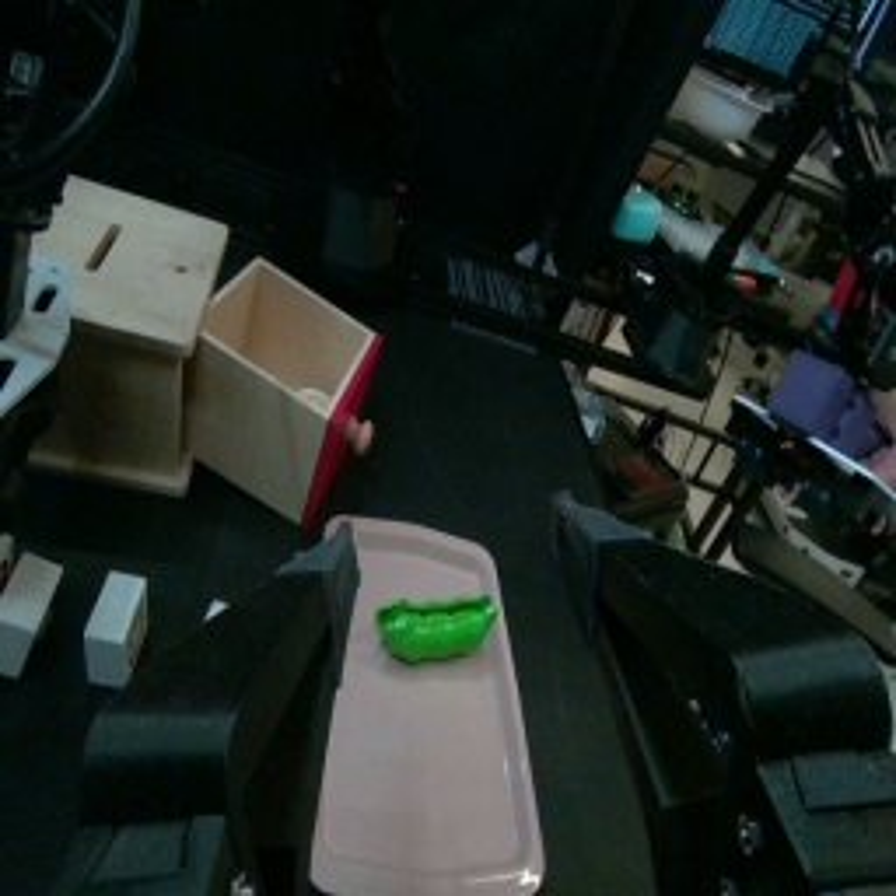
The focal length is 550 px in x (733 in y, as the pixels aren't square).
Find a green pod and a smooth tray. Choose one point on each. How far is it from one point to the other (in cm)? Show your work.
Green pod: pixel (435, 631), depth ~ 38.9 cm
Smooth tray: pixel (428, 778), depth ~ 35.5 cm
Gap across the image ~ 6.4 cm
Depth gap = 38.9 - 35.5 = 3.4 cm
Total distance = sqrt(gap across the image**2 + depth gap**2) = sqrt(6.4**2 + 3.4**2) = 7.2 cm
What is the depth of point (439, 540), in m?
0.475
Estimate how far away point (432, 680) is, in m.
0.397
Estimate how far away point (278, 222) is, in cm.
71.9
